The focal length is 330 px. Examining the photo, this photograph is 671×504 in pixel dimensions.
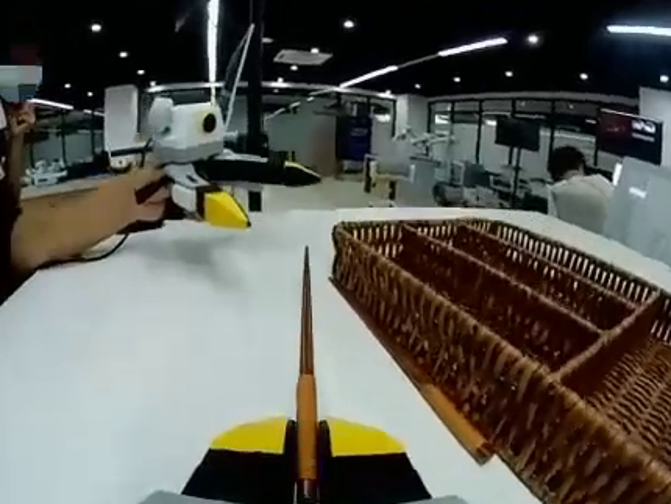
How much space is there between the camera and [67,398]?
0.434 ft

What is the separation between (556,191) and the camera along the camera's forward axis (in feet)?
4.808

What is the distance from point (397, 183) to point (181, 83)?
14.095 feet

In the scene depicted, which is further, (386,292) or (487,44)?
(487,44)

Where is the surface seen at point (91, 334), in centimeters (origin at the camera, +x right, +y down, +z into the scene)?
(-18.7, 6.2, 19.8)

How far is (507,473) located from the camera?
11.6 cm

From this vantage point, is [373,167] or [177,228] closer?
[177,228]

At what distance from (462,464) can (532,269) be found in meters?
0.224

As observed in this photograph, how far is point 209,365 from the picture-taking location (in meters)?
0.190

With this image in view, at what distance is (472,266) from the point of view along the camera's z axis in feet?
0.851

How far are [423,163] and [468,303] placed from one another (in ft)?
15.620

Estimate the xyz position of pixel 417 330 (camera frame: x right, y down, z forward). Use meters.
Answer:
(0.051, 0.048, 0.197)

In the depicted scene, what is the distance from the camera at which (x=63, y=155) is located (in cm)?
433.4

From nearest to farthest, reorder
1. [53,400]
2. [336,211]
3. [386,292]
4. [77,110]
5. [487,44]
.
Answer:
[53,400]
[386,292]
[336,211]
[487,44]
[77,110]

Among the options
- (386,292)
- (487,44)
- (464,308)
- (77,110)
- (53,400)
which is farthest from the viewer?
(77,110)

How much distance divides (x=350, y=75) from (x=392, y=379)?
624.3cm

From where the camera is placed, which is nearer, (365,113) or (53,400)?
(53,400)

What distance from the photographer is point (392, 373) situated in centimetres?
19.6

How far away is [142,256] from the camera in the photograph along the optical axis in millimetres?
366

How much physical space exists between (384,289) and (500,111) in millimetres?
6183

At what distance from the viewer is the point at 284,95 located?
5535 mm

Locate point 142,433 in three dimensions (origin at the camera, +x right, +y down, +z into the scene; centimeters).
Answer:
(-9.6, 9.1, 12.8)

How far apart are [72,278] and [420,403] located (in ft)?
1.224
